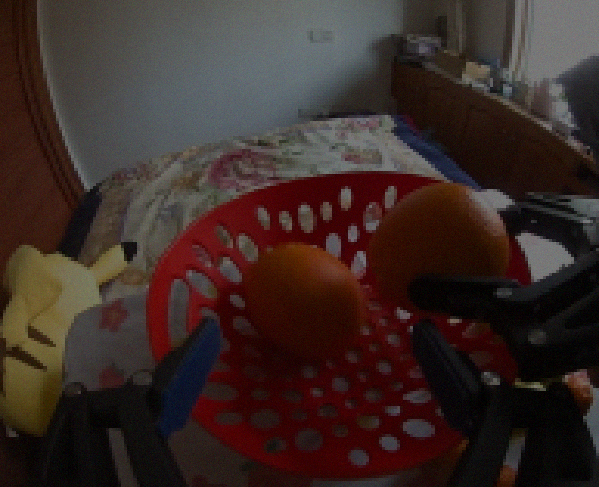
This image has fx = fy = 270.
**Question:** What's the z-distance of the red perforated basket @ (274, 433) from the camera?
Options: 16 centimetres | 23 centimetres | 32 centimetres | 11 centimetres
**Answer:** 11 centimetres

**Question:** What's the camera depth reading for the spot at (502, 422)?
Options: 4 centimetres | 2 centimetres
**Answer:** 4 centimetres

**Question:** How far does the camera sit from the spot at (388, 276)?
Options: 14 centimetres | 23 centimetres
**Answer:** 14 centimetres

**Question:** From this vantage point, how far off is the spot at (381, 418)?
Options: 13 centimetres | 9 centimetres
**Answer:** 13 centimetres

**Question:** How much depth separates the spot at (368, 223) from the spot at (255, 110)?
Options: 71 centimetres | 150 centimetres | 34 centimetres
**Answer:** 150 centimetres

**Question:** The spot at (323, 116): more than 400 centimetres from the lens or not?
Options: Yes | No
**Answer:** No

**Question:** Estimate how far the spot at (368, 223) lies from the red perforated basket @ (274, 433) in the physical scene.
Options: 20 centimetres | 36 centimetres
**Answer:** 20 centimetres

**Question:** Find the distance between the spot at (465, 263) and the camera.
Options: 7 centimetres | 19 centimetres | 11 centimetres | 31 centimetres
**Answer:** 11 centimetres

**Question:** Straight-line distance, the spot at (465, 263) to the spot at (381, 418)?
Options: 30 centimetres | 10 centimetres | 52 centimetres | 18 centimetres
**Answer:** 10 centimetres

